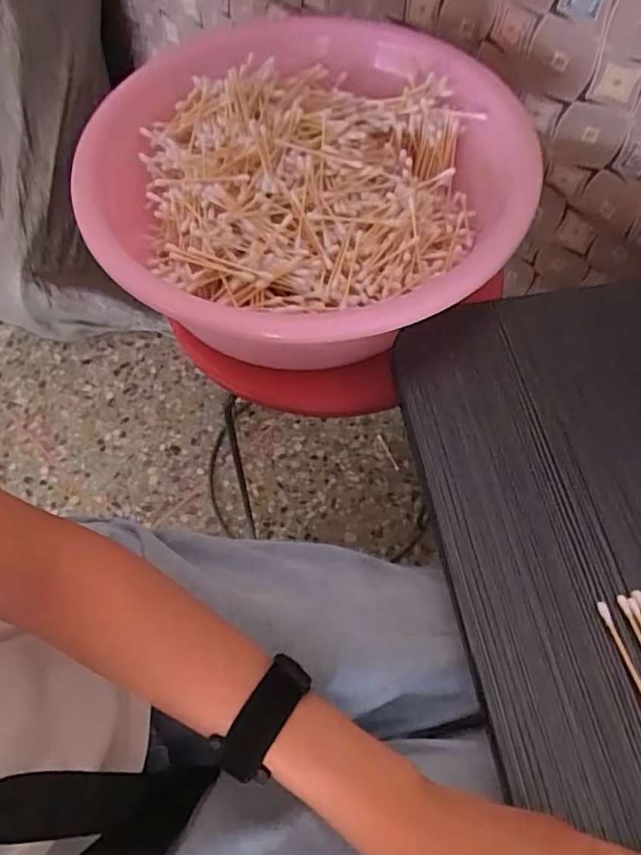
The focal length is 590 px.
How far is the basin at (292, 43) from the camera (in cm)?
48.3
